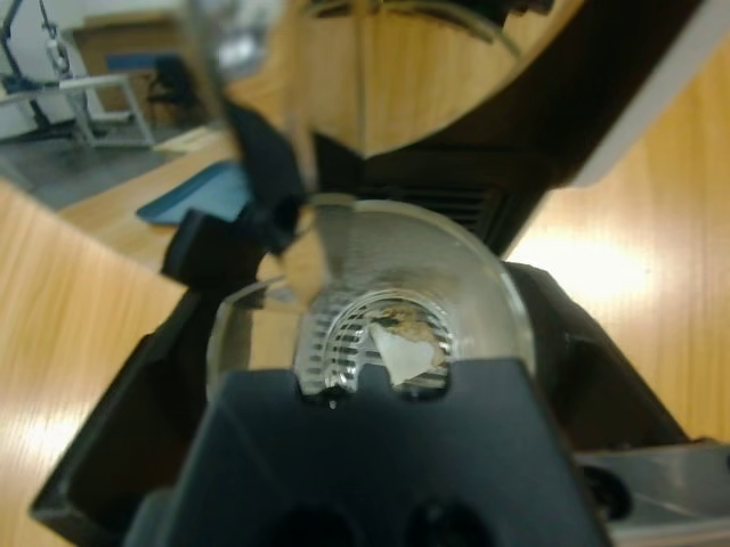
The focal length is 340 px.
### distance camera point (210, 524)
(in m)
0.040 metres

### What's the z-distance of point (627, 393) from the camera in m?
0.070 metres

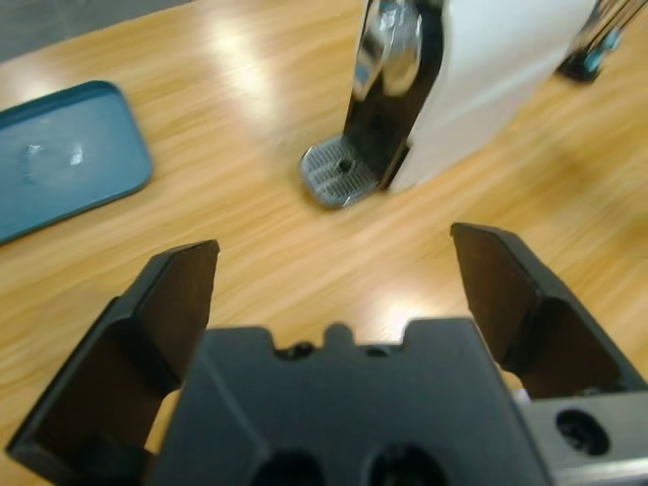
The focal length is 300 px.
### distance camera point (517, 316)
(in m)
0.080 metres

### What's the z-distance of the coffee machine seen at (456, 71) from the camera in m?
0.220 metres

